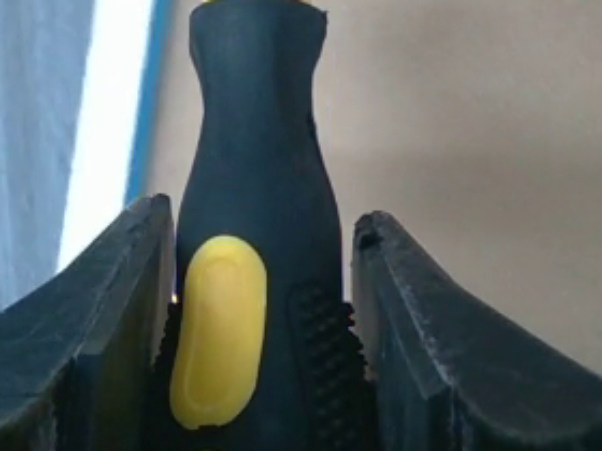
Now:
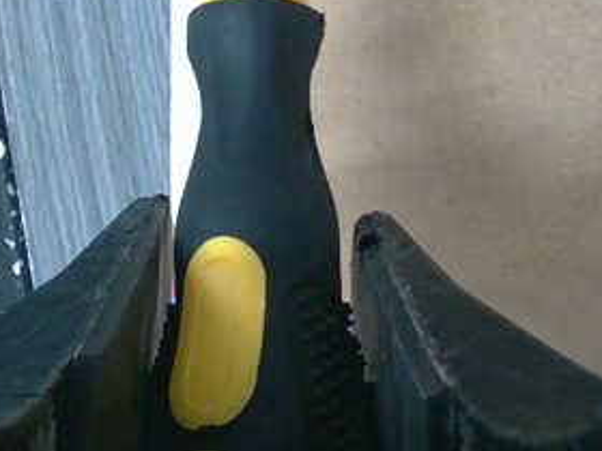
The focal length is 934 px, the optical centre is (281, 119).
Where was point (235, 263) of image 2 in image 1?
moved
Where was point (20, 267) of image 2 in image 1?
out of view
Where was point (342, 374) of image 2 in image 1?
on the gripper
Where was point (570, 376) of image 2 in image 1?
on the gripper
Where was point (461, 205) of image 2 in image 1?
hidden
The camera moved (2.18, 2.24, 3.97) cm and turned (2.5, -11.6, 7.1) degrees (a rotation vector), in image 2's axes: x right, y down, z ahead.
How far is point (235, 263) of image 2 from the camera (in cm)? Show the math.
In image 1: it moved, so can't triangulate
Estimated depth ≈ 11.6 cm
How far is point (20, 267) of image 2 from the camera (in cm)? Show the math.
In image 1: out of view, so can't triangulate
Estimated depth ≈ 24.0 cm
